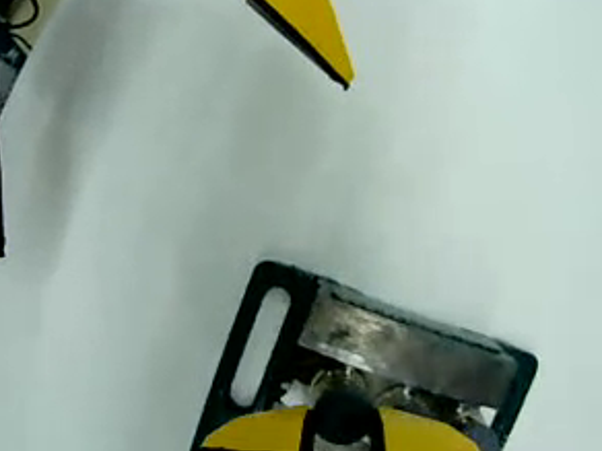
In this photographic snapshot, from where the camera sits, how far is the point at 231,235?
19.5 centimetres

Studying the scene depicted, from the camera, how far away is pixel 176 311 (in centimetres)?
19.4

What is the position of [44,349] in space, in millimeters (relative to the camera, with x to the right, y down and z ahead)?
(-137, 68, 198)

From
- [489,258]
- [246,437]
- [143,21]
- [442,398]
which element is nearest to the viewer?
[246,437]

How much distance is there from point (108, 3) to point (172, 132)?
0.322ft

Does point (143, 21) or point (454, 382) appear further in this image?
point (143, 21)

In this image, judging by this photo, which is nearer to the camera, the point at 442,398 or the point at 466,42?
the point at 442,398

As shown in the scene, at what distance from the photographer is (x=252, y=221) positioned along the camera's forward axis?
7.66 inches

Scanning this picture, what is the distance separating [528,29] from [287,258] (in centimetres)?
17.2

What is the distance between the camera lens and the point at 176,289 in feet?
0.639

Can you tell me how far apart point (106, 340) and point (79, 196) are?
7.3cm

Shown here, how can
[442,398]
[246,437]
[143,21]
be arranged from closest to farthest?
1. [246,437]
2. [442,398]
3. [143,21]

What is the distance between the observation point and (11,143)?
21.0 cm

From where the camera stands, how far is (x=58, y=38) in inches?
8.40

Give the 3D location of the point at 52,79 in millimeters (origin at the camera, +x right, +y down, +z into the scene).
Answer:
(-144, -81, 211)

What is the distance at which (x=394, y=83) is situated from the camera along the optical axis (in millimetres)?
195

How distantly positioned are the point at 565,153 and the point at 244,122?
15.8 cm

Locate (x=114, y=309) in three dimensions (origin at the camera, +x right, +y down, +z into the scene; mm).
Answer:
(-91, 42, 197)

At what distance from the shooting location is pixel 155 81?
0.204 m

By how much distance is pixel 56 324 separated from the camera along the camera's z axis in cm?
19.9

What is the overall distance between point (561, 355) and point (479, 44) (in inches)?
6.33

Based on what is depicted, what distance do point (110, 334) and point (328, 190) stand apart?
0.127 m

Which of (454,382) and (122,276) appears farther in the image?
(122,276)
